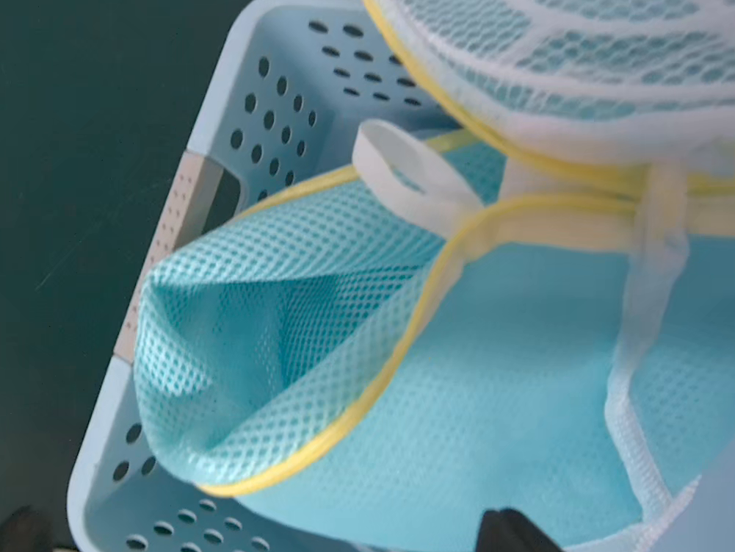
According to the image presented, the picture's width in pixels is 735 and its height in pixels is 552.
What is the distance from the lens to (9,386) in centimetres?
29.4

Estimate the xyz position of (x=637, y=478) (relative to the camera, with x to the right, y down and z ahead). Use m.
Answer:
(0.088, 0.064, 0.195)

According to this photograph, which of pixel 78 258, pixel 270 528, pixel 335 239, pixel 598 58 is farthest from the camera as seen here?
pixel 78 258

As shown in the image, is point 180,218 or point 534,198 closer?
point 534,198

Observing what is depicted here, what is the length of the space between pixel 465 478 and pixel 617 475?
0.056 meters

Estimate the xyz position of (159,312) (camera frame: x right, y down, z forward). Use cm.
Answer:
(-6.5, 1.1, 14.6)

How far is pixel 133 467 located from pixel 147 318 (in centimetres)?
7.3

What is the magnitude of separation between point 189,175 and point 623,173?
129mm

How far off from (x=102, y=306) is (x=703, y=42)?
0.966 ft

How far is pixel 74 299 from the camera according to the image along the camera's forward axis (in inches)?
11.48

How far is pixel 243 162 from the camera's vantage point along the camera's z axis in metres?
0.189

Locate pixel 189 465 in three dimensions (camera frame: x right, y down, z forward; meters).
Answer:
(-0.051, 0.051, 0.136)

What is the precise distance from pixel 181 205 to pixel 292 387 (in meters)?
0.076

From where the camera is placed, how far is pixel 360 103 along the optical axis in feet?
0.750

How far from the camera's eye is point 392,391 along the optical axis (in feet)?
0.501

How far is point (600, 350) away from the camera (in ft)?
0.556

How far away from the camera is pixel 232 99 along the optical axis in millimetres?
175

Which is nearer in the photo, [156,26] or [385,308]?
[385,308]

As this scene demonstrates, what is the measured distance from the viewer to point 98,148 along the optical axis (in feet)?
1.008

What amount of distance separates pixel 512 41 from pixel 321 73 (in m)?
0.101

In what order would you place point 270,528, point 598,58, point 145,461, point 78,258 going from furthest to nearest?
point 78,258 > point 270,528 > point 145,461 > point 598,58

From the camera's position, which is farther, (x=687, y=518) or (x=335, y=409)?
(x=687, y=518)

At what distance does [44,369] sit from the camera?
28.8cm
